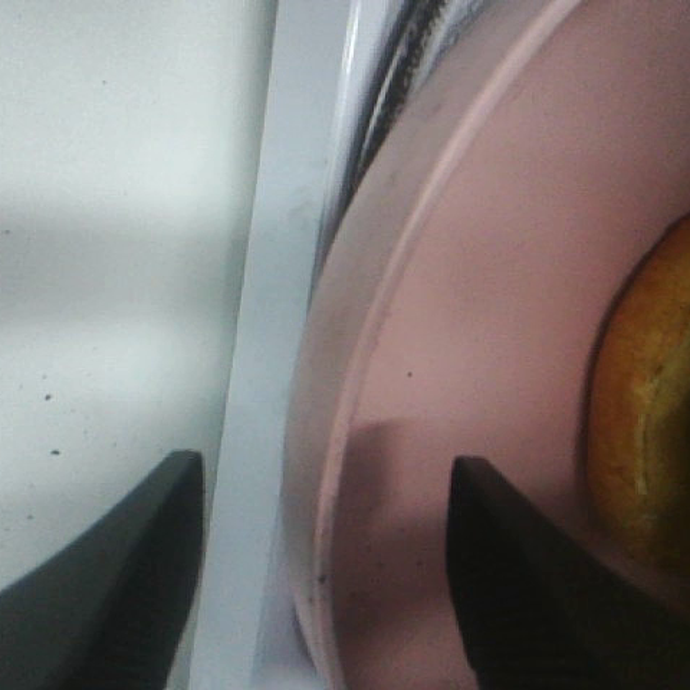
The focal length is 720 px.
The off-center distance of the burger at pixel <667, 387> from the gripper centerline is 7.4 cm right.
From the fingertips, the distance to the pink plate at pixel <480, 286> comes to 5.7 cm.
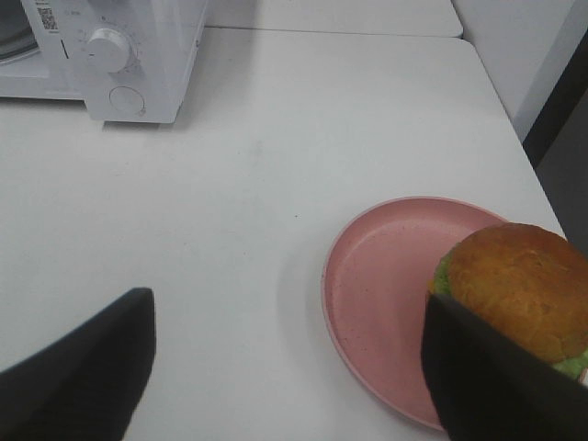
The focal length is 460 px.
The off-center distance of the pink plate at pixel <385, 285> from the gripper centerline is 8.4 cm right.
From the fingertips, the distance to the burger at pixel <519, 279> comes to 23.3 cm.
